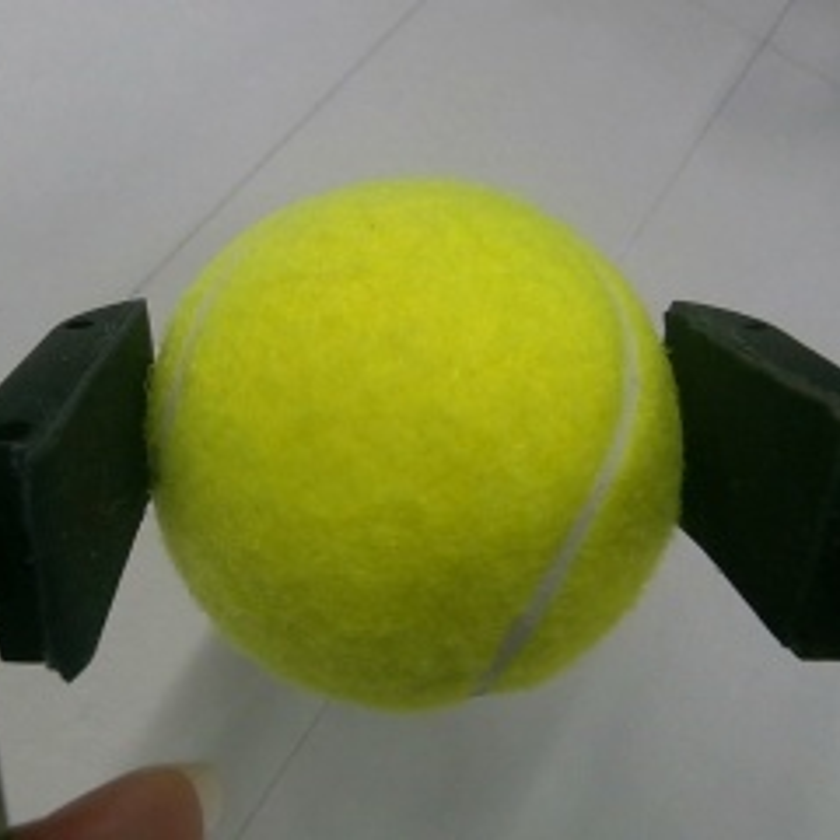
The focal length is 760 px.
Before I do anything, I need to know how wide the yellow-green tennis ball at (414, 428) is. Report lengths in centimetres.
6.8 cm

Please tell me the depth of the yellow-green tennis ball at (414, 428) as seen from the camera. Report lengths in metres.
0.083 m

